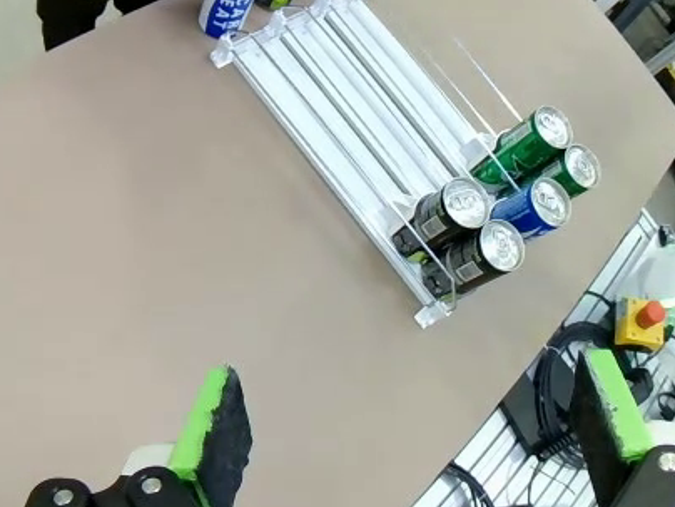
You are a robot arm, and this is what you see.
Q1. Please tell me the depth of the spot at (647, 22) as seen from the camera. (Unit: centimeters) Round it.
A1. Approximately 259 cm.

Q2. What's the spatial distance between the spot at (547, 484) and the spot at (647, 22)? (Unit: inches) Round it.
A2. Estimated: 103 in.

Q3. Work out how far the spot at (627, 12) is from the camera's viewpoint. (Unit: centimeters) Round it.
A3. About 229 cm.

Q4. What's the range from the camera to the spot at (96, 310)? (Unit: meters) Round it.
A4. Roughly 0.52 m from the viewpoint.

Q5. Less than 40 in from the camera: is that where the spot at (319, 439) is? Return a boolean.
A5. True

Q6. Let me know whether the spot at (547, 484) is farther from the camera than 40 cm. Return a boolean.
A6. True

